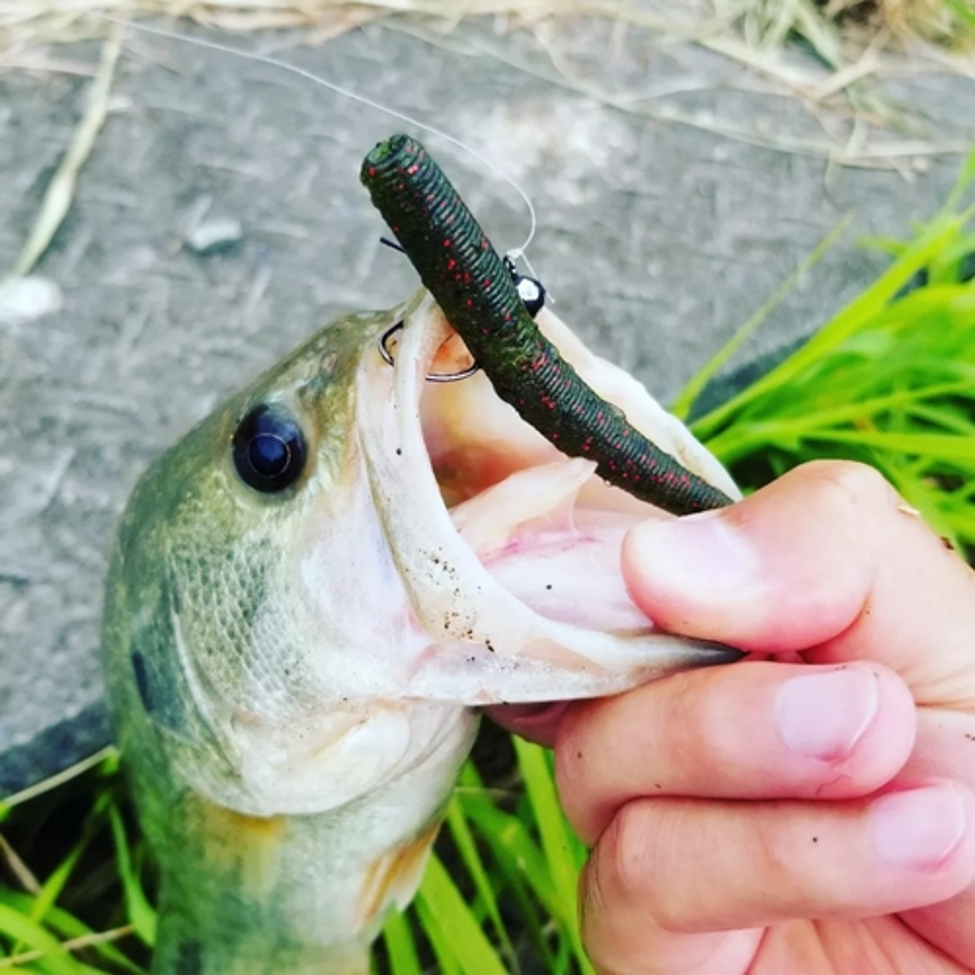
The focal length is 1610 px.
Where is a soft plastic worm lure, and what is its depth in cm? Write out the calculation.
Location: (513, 330)
Edge pixels: (369, 155), (677, 513)
Apparent span = √((677 - 369)² + (513 - 155)²) = 472 px
Real span ≈ 6.5 cm
Distance = focal length · real span / apparent span = 1610 · 6.5 / 472 = 22.2 cm
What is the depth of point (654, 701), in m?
0.26
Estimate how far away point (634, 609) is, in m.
0.26
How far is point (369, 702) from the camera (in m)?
0.26
